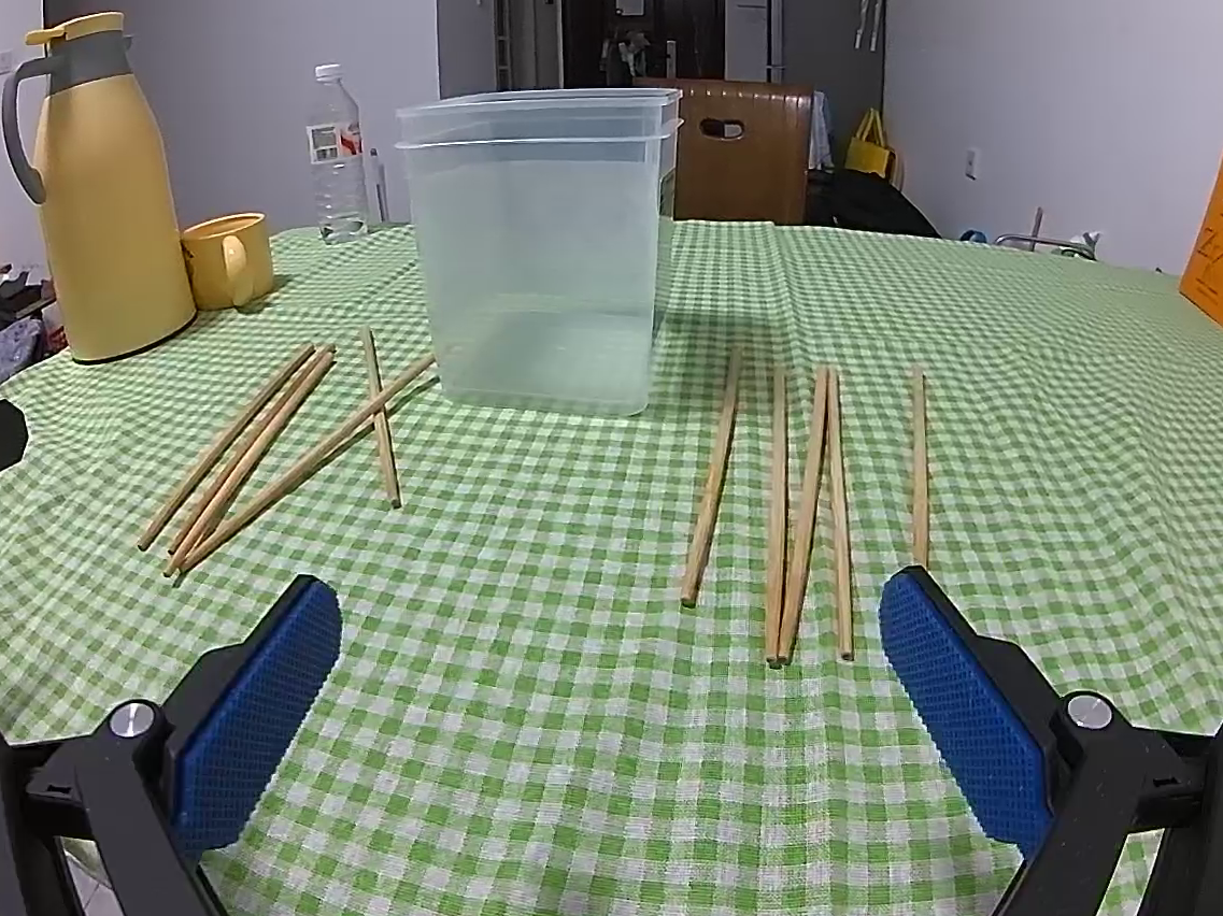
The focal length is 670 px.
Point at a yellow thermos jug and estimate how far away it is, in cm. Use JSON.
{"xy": [98, 180], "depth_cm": 42.0}
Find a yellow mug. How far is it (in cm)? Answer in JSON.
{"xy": [229, 262], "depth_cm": 53.5}
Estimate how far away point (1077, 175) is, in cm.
115.1
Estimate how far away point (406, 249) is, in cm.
72.8
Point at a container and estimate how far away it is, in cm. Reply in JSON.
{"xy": [540, 195], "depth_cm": 33.2}
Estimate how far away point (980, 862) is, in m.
0.137
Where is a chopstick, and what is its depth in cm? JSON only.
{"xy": [247, 413], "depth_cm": 38.3}
